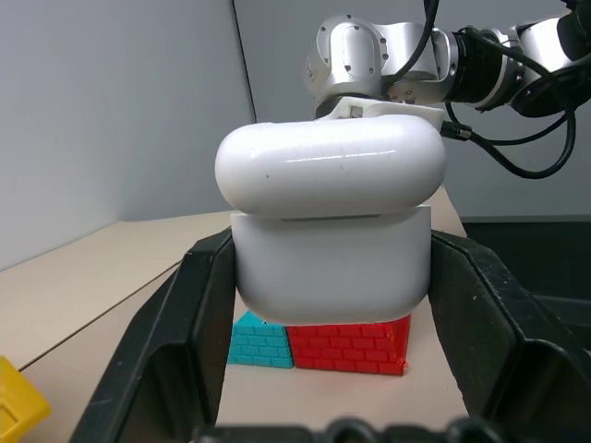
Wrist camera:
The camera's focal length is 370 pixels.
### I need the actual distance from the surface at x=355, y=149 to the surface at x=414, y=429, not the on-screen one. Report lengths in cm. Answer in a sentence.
The surface at x=355, y=149 and the surface at x=414, y=429 sit about 5.1 cm from each other.

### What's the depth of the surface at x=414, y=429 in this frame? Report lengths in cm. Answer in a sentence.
The z-distance from the camera to the surface at x=414, y=429 is 4.4 cm.

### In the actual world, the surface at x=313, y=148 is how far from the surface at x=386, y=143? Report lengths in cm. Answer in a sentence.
In the real scene, the surface at x=313, y=148 and the surface at x=386, y=143 are separated by 1.5 cm, point to point.

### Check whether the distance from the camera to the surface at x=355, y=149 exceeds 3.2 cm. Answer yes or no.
Yes

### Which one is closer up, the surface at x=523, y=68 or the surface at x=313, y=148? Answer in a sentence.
When the surface at x=523, y=68 and the surface at x=313, y=148 are compared by distance to the camera, the closer is the surface at x=313, y=148.

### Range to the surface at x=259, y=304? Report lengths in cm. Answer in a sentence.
The distance from the camera to the surface at x=259, y=304 is 9.2 cm.

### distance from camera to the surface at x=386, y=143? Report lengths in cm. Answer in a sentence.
The estimated depth of the surface at x=386, y=143 from the camera is 7.4 cm.

